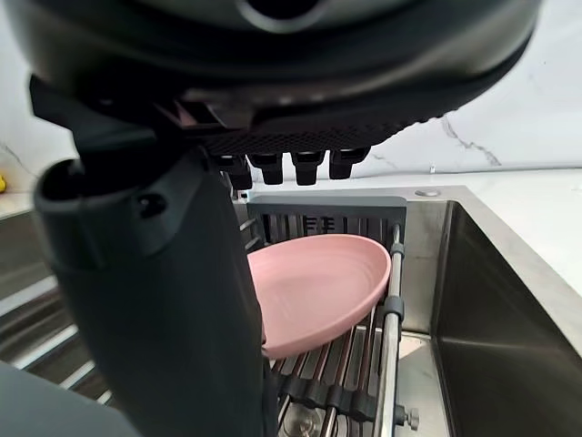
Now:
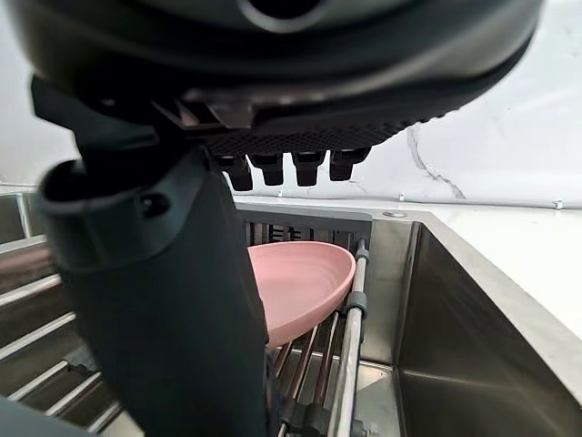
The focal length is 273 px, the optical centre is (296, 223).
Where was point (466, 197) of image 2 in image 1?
[501, 163]
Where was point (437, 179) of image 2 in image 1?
[470, 147]
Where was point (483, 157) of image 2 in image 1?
[519, 119]
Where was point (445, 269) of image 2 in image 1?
[484, 254]
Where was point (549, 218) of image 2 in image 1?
out of view
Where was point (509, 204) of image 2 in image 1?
[549, 166]
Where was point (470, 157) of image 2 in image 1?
[506, 121]
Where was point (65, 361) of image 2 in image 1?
hidden
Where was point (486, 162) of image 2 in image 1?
[524, 124]
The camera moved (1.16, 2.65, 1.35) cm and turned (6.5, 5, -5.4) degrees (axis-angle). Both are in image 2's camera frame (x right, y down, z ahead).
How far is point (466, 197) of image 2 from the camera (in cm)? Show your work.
Same point in image 1: (501, 163)
Lens distortion: small
Without the rotation = (501, 163) rotated by (-6.5, -5, 5.4) degrees = (466, 214)
Parallax in y = 214 - 197 = 17 px
Pixels from centre = 214 - 223 = -9 px
Depth = (focal length * move down - pixels from centre * move ahead) / parallax = (273 * 2.65 - (-9) * 1.35) / 17 = (723.45 - (-12.15)) / 17 = 735.6 / 17 = 43.3 cm
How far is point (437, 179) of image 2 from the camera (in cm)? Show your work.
Same point in image 1: (470, 147)
Lens distortion: small
Without the rotation = (470, 147) rotated by (-6.5, -5, 5.4) degrees = (439, 197)
Parallax in y = 197 - 179 = 18 px
Pixels from centre = 197 - 223 = -26 px
Depth = (focal length * move down - pixels from centre * move ahead) / parallax = (273 * 2.65 - (-26) * 1.35) / 18 = (723.45 - (-35.1)) / 18 = 758.55 / 18 = 42.1 cm
